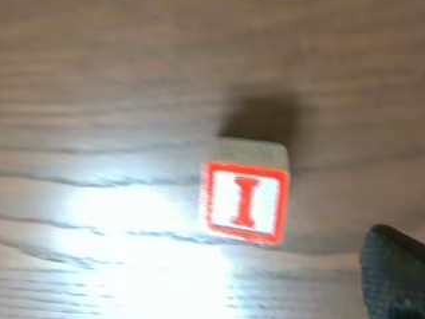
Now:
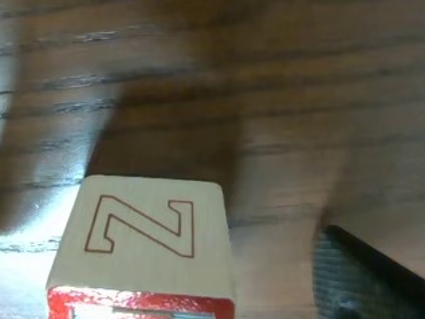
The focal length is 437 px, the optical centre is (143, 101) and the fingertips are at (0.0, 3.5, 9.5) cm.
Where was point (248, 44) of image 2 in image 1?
[299, 72]
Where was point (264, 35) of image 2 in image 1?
[307, 68]
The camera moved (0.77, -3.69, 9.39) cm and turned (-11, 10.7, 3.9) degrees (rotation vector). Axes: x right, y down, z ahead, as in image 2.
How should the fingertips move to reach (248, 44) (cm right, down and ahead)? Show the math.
In image 1: (299, 72)
Lens distortion: small
Corrected for the turn = (299, 72) rotated by (11, -10.7, -3.9) degrees = (210, -19)
Disparity in y = -19 - 44 = -63 px
Pixels from centre = -19 - 101 = -120 px
Depth = (focal length * move down - pixels from centre * move ahead) / disparity = (437 * (-3.69) - (-120) * 9.39) / (-63) = (-1612.53 - (-1126.8)) / (-63) = -485.73 / (-63) = 7.7 cm
Right of the camera = (x - centre x) * depth / focal length = (248 - 143) * 7.7 / 437 = 1.9 cm
Down from the camera = (y - centre y) * depth / focal length = (44 - 101) * 7.7 / 437 = -1.0 cm
Offset = (right, down, depth) - fingertips = (1.9, -1.0, 7.7) - (0.0, 3.5, 9.5) = (1.9, -4.5, -1.8) cm
If I closed now, would that point be between the fingertips? no
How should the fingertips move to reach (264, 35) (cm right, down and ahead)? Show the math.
In image 1: (307, 68)
Lens distortion: small
Corrected for the turn = (307, 68) rotated by (11, -10.7, -3.9) degrees = (218, -23)
Disparity in y = -23 - 35 = -58 px
Pixels from centre = -23 - 101 = -124 px
Depth = (focal length * move down - pixels from centre * move ahead) / disparity = (437 * (-3.69) - (-124) * 9.39) / (-58) = (-1612.53 - (-1164.36)) / (-58) = -448.17 / (-58) = 7.7 cm
Right of the camera = (x - centre x) * depth / focal length = (264 - 143) * 7.7 / 437 = 2.1 cm
Down from the camera = (y - centre y) * depth / focal length = (35 - 101) * 7.7 / 437 = -1.2 cm
Offset = (right, down, depth) - fingertips = (2.1, -1.2, 7.7) - (0.0, 3.5, 9.5) = (2.1, -4.7, -1.8) cm
If I closed now, would that point be between the fingertips? no
